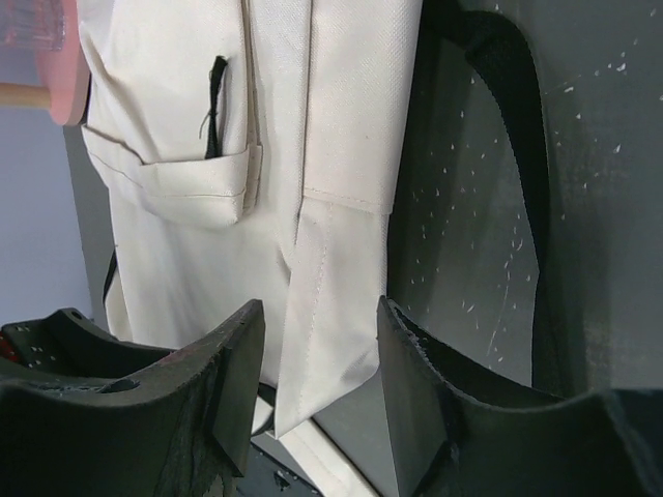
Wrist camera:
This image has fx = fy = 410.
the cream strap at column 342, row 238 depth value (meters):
0.189
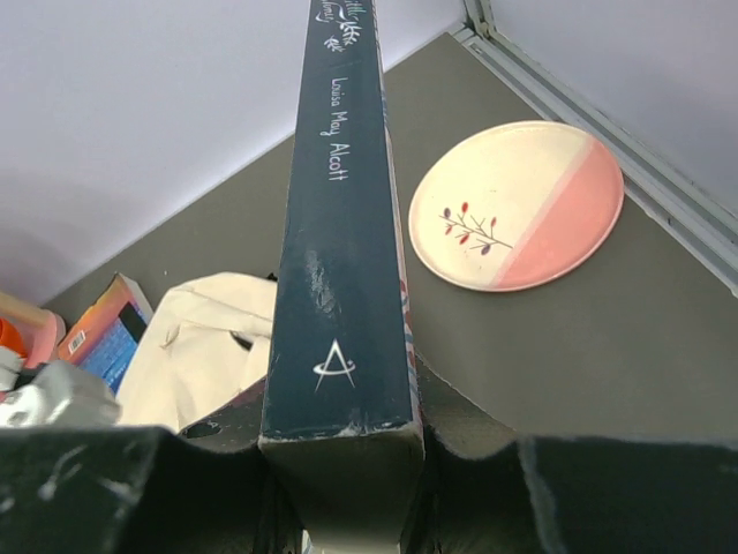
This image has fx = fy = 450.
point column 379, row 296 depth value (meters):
0.072
